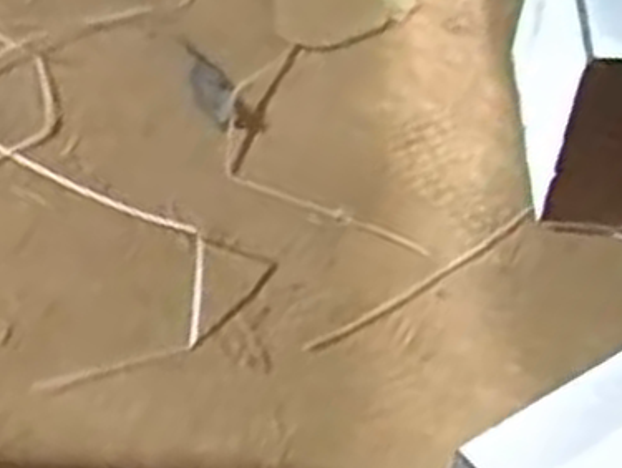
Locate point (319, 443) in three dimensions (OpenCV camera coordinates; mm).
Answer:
(8, 193, 1213)

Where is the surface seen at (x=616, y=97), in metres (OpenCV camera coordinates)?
(0.304, -0.136, 1.330)

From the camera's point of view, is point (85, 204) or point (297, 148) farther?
point (297, 148)

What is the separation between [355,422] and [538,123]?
425 mm

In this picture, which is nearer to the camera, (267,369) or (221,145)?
(267,369)

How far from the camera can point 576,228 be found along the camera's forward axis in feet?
4.664

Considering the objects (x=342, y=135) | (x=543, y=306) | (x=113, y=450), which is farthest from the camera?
(x=342, y=135)

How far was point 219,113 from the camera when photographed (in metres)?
1.500

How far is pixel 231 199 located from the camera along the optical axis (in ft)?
4.549

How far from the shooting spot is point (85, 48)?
4.997 feet

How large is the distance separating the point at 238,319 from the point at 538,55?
0.430 metres

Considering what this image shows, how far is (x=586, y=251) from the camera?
1404mm

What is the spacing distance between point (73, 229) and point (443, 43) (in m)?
0.508

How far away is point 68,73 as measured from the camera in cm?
149.5

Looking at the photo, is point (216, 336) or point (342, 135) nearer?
point (216, 336)

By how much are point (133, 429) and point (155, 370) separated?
0.061m

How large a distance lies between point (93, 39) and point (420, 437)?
629 millimetres

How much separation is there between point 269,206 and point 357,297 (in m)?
0.135

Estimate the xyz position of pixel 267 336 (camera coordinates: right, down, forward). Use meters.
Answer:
(-0.043, 0.103, 1.335)

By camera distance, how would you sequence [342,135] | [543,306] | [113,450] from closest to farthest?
1. [113,450]
2. [543,306]
3. [342,135]

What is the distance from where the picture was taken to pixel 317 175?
1.519 metres

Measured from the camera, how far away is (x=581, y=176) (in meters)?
1.394

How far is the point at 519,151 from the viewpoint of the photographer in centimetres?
151.9
